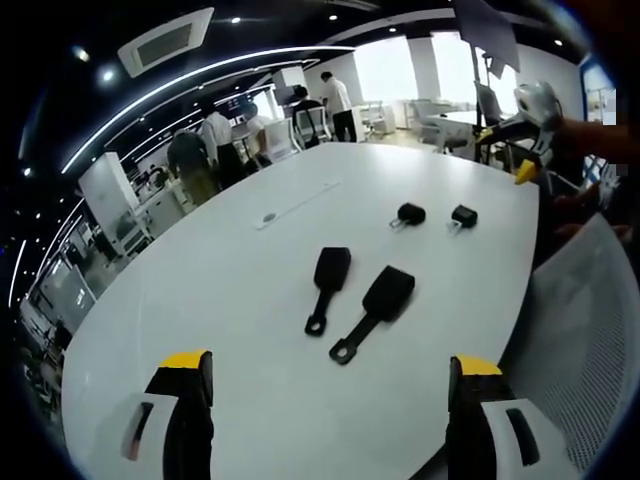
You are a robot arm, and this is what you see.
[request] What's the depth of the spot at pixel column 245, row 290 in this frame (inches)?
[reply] around 15.4 in
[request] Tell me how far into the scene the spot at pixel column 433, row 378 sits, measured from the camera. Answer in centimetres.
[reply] around 20.7 cm
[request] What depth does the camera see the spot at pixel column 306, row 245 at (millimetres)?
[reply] around 450 mm
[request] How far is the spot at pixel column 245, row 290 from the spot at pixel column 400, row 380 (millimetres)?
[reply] around 318 mm
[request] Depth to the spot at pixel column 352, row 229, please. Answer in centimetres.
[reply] around 45.5 cm
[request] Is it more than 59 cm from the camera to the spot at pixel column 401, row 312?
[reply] no
